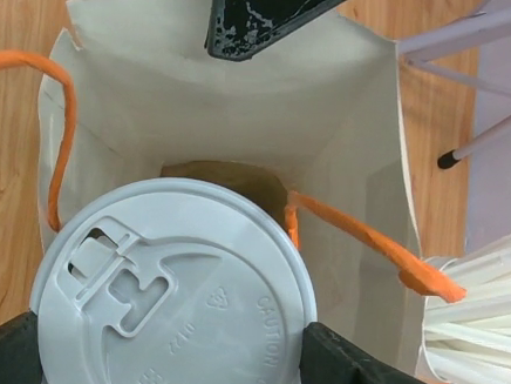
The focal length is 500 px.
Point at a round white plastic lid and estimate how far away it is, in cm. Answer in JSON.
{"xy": [172, 304], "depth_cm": 14.2}
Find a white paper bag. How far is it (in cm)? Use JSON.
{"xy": [293, 112], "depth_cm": 20.8}
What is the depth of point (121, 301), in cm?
14.1
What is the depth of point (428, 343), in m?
0.42
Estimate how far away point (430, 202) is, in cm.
65.5
